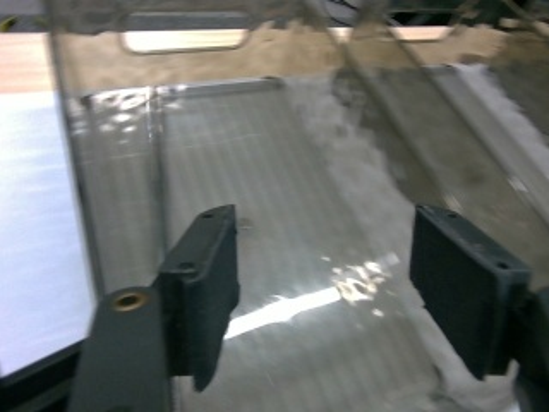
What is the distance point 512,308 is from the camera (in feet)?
0.221

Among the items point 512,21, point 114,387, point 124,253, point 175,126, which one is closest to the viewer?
point 114,387

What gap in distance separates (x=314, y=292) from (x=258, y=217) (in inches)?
2.28

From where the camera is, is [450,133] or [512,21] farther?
[512,21]

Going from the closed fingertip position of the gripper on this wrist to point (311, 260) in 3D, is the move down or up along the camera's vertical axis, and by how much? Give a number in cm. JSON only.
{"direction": "down", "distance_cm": 2.5}

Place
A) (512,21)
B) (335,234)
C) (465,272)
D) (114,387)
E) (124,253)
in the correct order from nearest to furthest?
(114,387) < (465,272) < (124,253) < (335,234) < (512,21)

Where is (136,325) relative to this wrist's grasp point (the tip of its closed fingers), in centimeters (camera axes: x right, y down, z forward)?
(-3.8, 1.1, -5.3)

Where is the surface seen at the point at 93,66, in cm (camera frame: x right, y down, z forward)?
(-12.1, -9.4, 25.5)

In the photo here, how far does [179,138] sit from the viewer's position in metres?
0.256

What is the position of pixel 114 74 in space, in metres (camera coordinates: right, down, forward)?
(-0.111, -0.091, 0.264)

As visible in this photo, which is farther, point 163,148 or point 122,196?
point 163,148

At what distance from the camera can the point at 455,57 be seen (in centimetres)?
36.7

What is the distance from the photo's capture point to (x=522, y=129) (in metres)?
0.323

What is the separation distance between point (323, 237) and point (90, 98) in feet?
0.606

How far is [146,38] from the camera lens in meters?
0.256

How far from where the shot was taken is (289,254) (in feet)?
0.732

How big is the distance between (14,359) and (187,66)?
209 millimetres

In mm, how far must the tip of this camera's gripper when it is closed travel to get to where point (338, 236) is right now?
128

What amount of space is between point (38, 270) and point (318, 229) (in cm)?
15.4

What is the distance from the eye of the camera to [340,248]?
23.3 cm

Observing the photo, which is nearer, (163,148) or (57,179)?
(57,179)

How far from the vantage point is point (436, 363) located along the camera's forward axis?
20.4 cm

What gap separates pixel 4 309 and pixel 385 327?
7.59 inches

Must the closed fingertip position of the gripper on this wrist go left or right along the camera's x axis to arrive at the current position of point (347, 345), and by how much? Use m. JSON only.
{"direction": "right", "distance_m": 0.024}

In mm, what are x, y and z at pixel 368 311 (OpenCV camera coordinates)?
(54, 61, 213)

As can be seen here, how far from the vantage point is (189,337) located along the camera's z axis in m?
0.070

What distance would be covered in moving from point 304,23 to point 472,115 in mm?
189
